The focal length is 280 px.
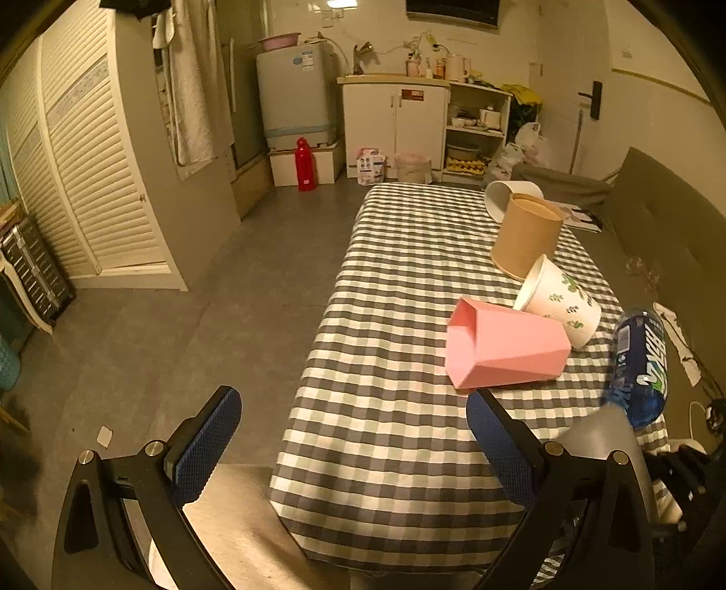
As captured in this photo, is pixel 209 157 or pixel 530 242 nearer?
pixel 530 242

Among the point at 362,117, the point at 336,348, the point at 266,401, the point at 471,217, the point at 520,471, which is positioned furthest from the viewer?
the point at 362,117

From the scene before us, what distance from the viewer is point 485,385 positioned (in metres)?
0.18

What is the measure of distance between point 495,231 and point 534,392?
0.28m

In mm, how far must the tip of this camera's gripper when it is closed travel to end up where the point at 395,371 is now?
100

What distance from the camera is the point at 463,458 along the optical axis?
0.544 ft

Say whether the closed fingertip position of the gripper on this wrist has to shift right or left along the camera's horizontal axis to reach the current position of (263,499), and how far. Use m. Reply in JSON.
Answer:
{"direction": "left", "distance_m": 0.059}

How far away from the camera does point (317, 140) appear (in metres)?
1.67

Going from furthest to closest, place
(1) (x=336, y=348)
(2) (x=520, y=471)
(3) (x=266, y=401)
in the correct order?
1. (3) (x=266, y=401)
2. (1) (x=336, y=348)
3. (2) (x=520, y=471)

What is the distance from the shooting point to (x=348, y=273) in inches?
12.35

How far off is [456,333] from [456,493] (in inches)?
5.06

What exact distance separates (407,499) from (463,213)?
1.393ft

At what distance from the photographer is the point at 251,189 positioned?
5.383 feet

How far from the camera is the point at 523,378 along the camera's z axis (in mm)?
179

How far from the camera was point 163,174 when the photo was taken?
82.9cm

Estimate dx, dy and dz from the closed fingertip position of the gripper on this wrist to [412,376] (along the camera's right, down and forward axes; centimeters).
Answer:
(4.8, 1.8, 8.7)

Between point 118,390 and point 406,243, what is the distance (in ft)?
3.63

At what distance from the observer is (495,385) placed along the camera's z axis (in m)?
0.21

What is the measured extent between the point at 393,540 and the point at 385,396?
109 mm

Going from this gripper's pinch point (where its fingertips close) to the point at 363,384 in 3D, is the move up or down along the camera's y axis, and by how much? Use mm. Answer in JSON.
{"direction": "down", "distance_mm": 23}

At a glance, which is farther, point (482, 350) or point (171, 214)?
point (171, 214)

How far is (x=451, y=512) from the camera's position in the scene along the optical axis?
0.14 meters

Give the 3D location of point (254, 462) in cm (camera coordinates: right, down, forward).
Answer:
(-25.9, 40.1, 62.9)

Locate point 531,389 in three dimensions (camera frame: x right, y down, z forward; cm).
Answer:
(15.4, 6.8, 19.8)

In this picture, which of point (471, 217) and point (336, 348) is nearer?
point (336, 348)

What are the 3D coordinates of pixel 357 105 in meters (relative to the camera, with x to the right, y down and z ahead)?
(0.036, -1.405, 1.540)

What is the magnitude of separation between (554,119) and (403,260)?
209.8 centimetres
